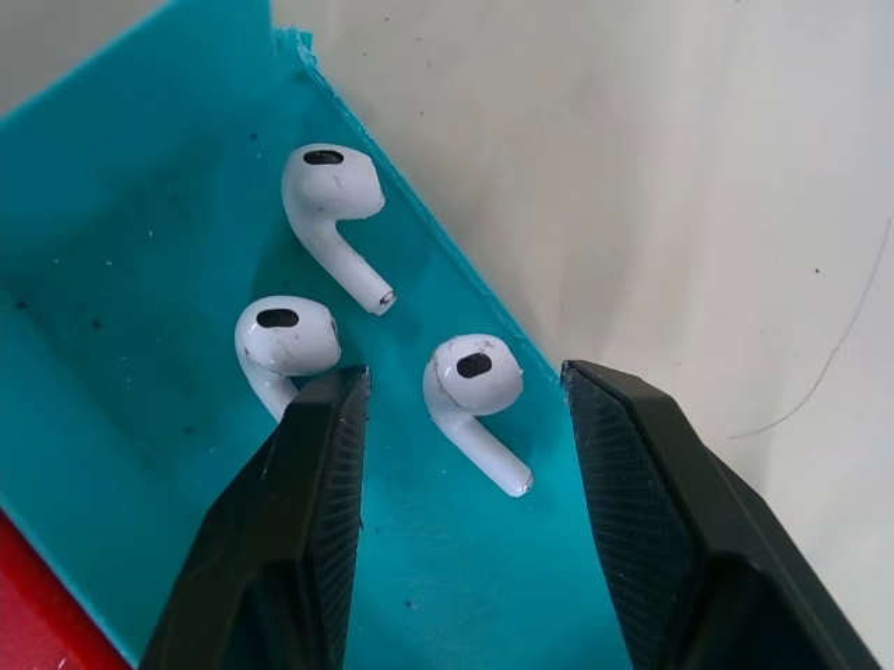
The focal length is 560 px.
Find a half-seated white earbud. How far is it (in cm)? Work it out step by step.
Position in the image: (330, 182)
Edge pixels: (327, 144), (343, 287)
Apparent size = √((343 − 327)² + (287 − 144)²) = 144 px
Physical size ≈ 2.7 cm
Distance = focal length × physical size ÷ apparent size = 560 × 2.7 ÷ 144 = 10.5 cm
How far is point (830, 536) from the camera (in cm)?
12.6
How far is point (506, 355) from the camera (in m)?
0.10
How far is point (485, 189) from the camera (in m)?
0.12
